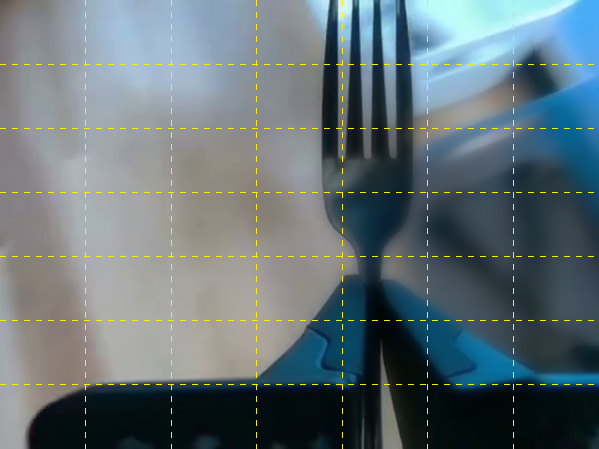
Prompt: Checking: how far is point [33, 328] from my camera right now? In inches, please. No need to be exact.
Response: Somewhere near 9 inches.

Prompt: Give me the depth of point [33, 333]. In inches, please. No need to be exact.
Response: Depth: 9 inches.

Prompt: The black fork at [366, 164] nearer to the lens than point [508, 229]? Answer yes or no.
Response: Yes

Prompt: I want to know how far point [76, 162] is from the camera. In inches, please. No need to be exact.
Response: Point [76, 162] sits about 10 inches away.

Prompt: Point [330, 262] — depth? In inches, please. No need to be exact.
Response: 9 inches or so.

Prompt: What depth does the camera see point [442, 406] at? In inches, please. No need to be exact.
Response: Looks like 2 inches.

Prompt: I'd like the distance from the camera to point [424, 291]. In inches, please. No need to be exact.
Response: It's about 9 inches away.

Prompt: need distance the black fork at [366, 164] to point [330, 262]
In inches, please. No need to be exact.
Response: I get 6 inches.

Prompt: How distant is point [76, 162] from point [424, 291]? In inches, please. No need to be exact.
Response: 9 inches

